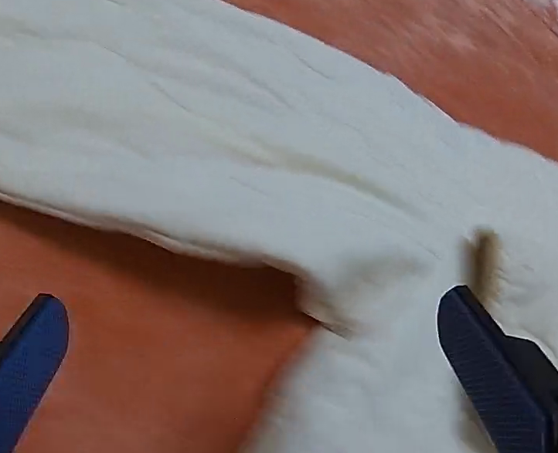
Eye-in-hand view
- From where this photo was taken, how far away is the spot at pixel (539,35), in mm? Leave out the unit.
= 778
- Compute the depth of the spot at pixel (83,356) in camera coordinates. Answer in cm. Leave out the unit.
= 16.1
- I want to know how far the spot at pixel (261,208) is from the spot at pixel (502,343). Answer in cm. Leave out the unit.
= 10.4
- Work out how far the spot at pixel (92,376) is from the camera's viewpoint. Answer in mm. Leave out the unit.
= 159
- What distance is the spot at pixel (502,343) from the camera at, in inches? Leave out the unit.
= 3.4
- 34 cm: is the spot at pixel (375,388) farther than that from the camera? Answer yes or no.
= No.
